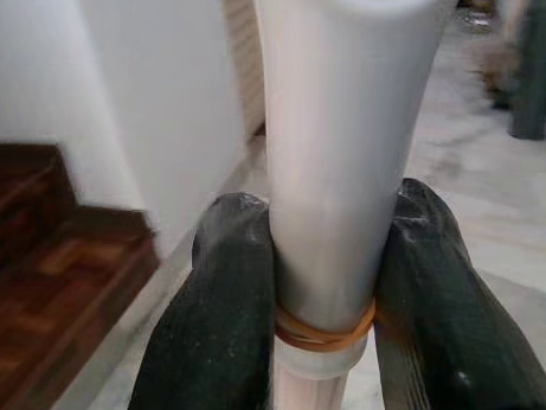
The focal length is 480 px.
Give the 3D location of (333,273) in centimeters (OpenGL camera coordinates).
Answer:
(1.0, -1.1, -7.9)

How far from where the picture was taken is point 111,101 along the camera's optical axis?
1000mm

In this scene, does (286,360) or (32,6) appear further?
(32,6)

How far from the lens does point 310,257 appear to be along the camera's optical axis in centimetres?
7.8

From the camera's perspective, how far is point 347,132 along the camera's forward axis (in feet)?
0.210

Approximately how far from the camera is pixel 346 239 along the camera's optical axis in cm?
7.5

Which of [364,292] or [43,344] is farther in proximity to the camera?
[43,344]

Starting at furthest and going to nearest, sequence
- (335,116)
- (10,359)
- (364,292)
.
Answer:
(10,359) > (364,292) > (335,116)

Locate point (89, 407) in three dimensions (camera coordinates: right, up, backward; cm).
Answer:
(-37.0, -40.8, -100.1)

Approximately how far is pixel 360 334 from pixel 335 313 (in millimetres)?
15

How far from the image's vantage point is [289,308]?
0.281 feet

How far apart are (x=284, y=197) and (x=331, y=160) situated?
11 millimetres

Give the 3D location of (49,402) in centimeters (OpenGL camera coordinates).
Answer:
(-40.8, -36.0, -90.6)

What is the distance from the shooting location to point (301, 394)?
0.110 metres

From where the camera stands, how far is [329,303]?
0.083 metres

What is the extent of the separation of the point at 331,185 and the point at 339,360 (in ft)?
0.164

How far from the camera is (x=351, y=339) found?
3.76 inches

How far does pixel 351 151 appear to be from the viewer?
0.216ft

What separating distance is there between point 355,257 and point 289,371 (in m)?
0.034

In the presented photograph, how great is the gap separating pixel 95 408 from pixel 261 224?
106.5 cm

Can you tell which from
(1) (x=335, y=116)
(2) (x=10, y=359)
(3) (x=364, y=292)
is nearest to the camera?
(1) (x=335, y=116)
